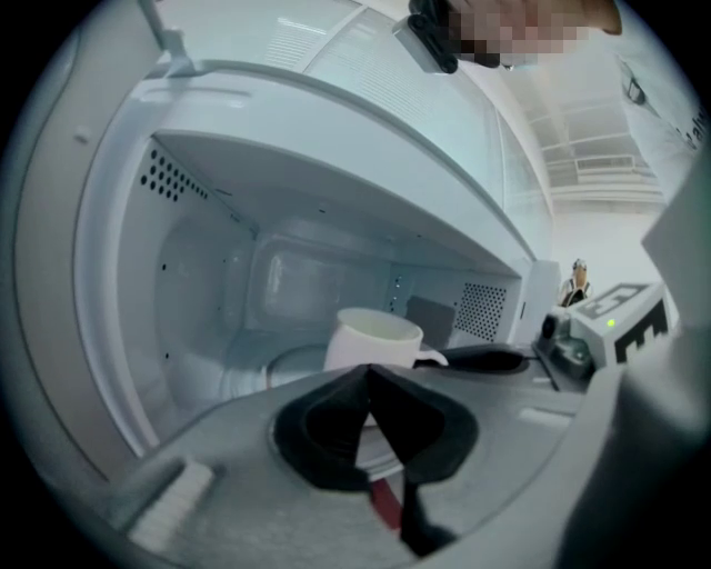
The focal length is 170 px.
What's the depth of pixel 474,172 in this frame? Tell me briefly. Depth: 0.658 metres.
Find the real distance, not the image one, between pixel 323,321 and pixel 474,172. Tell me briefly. Roughly 0.978 metres.
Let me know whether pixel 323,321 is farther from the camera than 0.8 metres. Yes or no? no
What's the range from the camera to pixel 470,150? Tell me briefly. Estimated at 0.636 metres.
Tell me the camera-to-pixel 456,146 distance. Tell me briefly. It's 0.592 metres away.
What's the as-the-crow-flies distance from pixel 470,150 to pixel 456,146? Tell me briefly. Approximately 0.136 metres.
